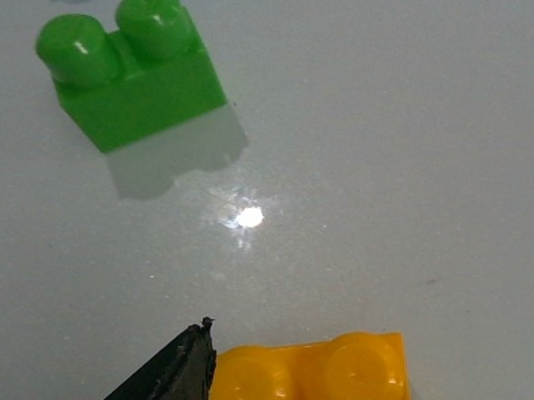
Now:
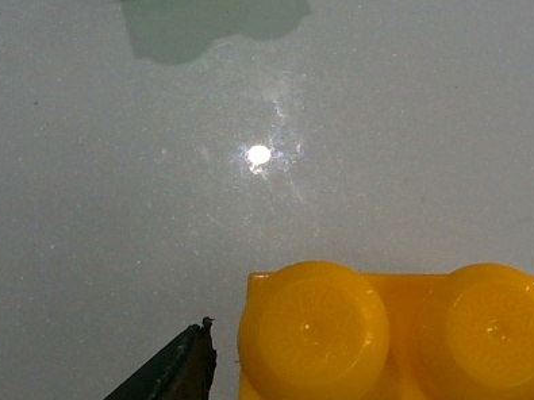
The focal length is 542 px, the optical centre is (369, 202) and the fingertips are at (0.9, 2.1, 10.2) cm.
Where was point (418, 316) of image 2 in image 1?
[312, 371]
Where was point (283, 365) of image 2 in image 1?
out of view
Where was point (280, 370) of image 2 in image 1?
out of view
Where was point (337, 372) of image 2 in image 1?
out of view
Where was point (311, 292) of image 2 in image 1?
[239, 366]
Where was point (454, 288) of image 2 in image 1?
[330, 351]
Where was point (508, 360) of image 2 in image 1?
[362, 393]
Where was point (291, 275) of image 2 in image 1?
[226, 357]
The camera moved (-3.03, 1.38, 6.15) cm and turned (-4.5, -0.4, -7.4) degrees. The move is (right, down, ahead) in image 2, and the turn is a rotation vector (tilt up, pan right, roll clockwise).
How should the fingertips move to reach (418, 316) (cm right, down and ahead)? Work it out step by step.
Match in image 1: (312, 371)
Lens distortion: small
With the camera's turn undone = (312, 371) rotated by (4.5, 0.4, 7.4) degrees = (299, 317)
Disparity in x = 299 - 418 = -119 px
Pixels from centre = 299 - 369 = -70 px
Depth = (focal length · move right - pixels from centre · move ahead) / disparity = (542 · (-3.03) - (-70) · 6.15) / (-119) = (-1642.26 - (-430.5)) / (-119) = -1211.76 / (-119) = 10.2 cm
Right of the camera = (x - centre x) · depth / focal length = (418 - 369) · 10.2 / 542 = 0.9 cm
Down from the camera = (y - centre y) · depth / focal length = (316 - 202) · 10.2 / 542 = 2.1 cm
From the fingertips = (right, down, depth) - fingertips = (0.9, 2.1, 10.2) - (0.9, 2.1, 10.2) = (0.0, 0.0, 0.0) cm
If I closed now, would that point be between the fingertips? yes
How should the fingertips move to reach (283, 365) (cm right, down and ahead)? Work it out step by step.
Match in image 1: out of view, so can't triangulate
Depth by eye ≈ 8.9 cm
Right of the camera = (x - centre x) · depth / focal length = (283 - 369) · 8.9 / 542 = -1.4 cm
Down from the camera = (y - centre y) · depth / focal length = (365 - 202) · 8.9 / 542 = 2.7 cm
From the fingertips = (right, down, depth) - fingertips = (-1.4, 2.7, 8.9) - (0.9, 2.1, 10.2) = (-2.3, 0.6, -1.3) cm
If I closed now, would that point be between the fingertips? maybe
